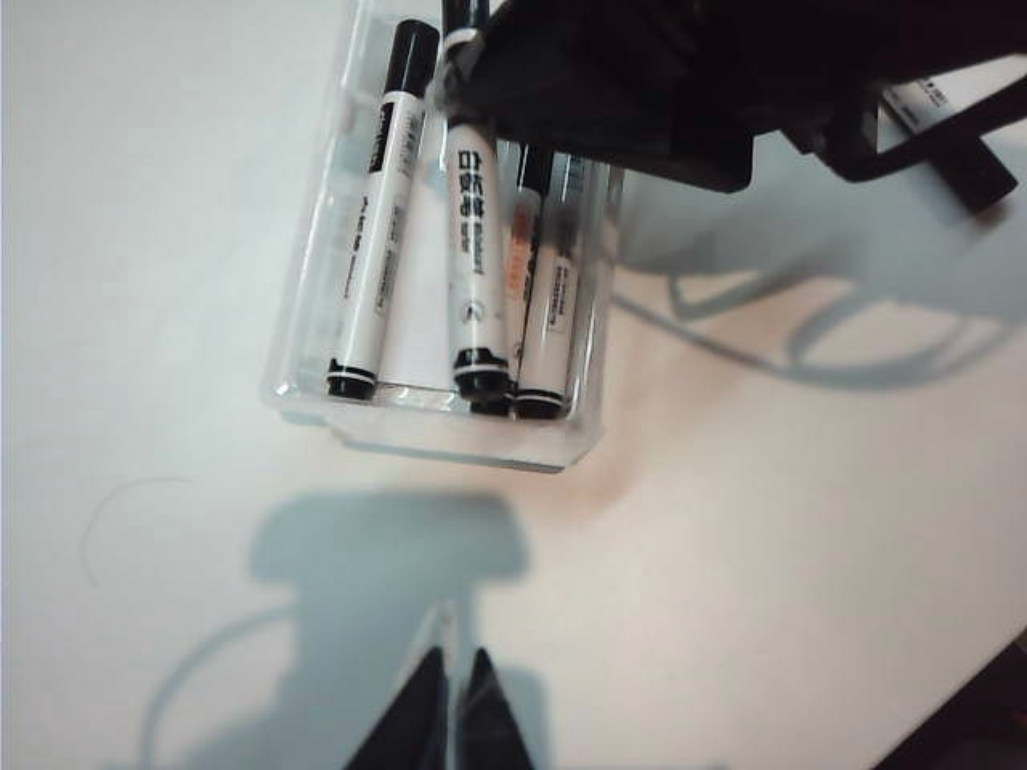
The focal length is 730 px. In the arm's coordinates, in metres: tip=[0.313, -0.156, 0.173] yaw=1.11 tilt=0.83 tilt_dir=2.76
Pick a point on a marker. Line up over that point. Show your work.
Marker: at (475, 257)
Going straight down, the gripper lands at: (528, 650)
Gap right in the image ≈ -0.016 m
Gap up in the image ≈ 0.111 m
Image right, in the arm's axes = (cos(yaw), sin(yaw)) = (cos(1.11), sin(1.11)) = (0.445, 0.896)
Image up, in the arm's axes = (-sin(yaw), cos(yaw)) = (-0.896, 0.445)
Move = gap right * image right + gap up * image up = -0.016 * (0.445, 0.896) + 0.111 * (-0.896, 0.445) = (-0.107, 0.035) m
Goal = tip + move = (0.313, -0.156) + (-0.107, 0.035) = (0.206, -0.121) m
Length of the move = sqrt((-0.107)^2 + 0.035^2) = 0.113 m
Already lined up (within 0.02 m)? 0.113 >= 0.02, so no
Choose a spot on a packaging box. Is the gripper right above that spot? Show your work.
Packaging box: at (321, 210)
Going straight down, the gripper lands at: (528, 650)
Gap right in the image ≈ -0.078 m
Gap up in the image ≈ 0.148 m
Image right, in the arm's axes = (cos(yaw), sin(yaw)) = (cos(1.11), sin(1.11)) = (0.445, 0.896)
Image up, in the arm's axes = (-sin(yaw), cos(yaw)) = (-0.896, 0.445)
Move = gap right * image right + gap up * image up = -0.078 * (0.445, 0.896) + 0.148 * (-0.896, 0.445) = (-0.167, -0.004) m
Goal = tip + move = (0.313, -0.156) + (-0.167, -0.004) = (0.146, -0.160) m
Length of the move = sqrt((-0.167)^2 + (-0.004)^2) = 0.167 m
Lined up (within 0.02 m)? 0.167 >= 0.02, so no
